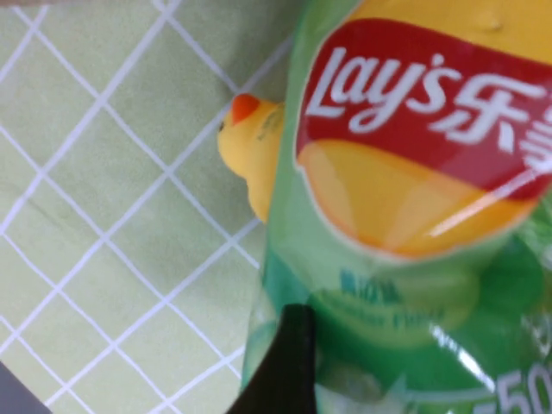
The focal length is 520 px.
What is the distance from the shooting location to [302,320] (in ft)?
0.331

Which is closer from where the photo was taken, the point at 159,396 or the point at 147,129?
the point at 147,129

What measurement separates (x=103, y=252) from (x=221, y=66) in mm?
108

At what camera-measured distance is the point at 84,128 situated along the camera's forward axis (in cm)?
23.1

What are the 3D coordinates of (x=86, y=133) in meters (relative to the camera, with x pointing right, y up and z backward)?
(-0.082, 0.036, -0.231)

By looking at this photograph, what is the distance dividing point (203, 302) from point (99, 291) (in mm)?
57

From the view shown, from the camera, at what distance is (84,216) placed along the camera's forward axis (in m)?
0.247

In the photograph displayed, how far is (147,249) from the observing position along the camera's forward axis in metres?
0.242

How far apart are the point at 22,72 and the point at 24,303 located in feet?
0.402

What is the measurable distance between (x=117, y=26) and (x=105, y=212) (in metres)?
0.083

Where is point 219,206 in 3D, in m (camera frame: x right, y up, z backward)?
(-0.023, 0.003, -0.222)

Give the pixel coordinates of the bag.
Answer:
(414, 129)

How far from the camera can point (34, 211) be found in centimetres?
25.6

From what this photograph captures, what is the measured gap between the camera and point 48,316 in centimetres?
27.8

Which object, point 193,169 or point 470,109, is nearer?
point 470,109

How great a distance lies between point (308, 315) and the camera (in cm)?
10.4

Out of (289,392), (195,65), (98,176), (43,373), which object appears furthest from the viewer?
(43,373)

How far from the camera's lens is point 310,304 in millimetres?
108
